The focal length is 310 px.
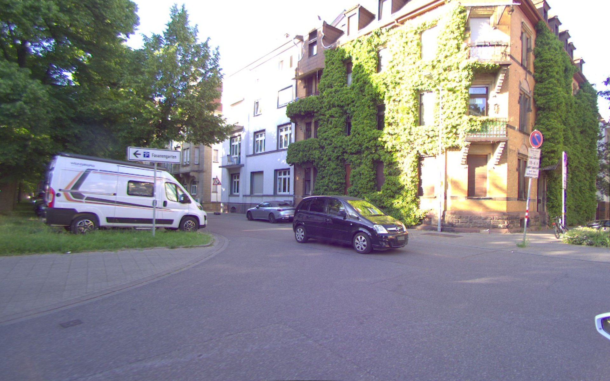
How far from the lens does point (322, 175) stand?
2205 cm

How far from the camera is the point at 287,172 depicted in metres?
29.8

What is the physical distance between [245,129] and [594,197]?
3339 cm

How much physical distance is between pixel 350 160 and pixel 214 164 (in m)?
23.6

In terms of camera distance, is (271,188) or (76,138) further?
(271,188)

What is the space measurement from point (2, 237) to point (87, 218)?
7.91 ft

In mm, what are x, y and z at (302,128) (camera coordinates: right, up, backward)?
(-371, 4771, -24118)

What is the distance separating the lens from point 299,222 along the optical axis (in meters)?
11.1

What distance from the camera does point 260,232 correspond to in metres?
13.6

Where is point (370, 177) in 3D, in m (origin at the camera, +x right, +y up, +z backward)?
(3.83, 0.92, -19.07)

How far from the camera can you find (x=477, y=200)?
15528 millimetres

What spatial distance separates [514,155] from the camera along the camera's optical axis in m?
17.0

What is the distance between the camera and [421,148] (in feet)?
53.9

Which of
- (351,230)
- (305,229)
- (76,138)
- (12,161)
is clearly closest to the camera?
(351,230)

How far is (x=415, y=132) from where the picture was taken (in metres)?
16.7

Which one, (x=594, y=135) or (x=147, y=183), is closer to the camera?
(x=147, y=183)

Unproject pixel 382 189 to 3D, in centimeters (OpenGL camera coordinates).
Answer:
(432, 19, -1808)

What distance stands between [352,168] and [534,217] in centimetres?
1093

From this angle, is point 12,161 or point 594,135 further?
point 594,135

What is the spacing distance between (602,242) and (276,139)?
21617mm

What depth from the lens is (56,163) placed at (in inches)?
382

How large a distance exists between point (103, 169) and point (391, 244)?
968 centimetres

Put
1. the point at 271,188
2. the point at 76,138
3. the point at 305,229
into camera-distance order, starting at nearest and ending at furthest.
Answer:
the point at 305,229
the point at 76,138
the point at 271,188
